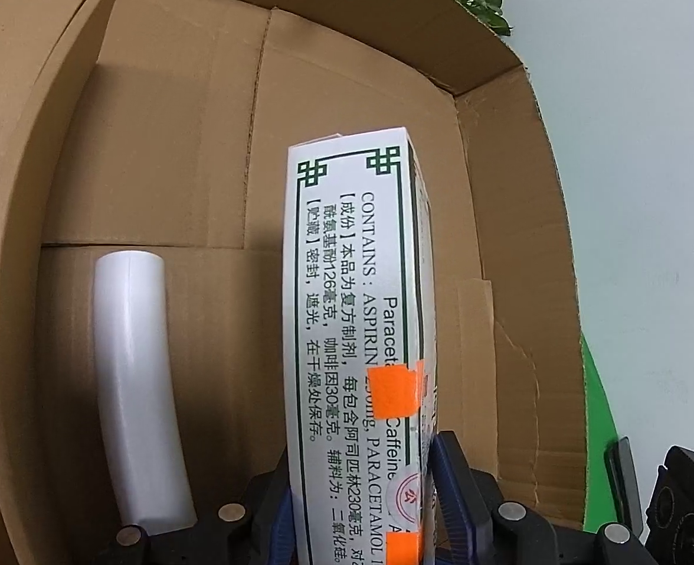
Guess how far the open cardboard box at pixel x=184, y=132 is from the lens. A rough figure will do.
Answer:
5in
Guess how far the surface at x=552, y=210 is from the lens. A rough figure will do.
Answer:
8in
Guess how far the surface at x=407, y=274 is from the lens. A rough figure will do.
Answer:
3in
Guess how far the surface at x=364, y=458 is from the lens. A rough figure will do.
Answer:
3in
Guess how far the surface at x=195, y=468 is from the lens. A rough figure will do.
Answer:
4in
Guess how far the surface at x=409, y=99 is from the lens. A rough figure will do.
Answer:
9in
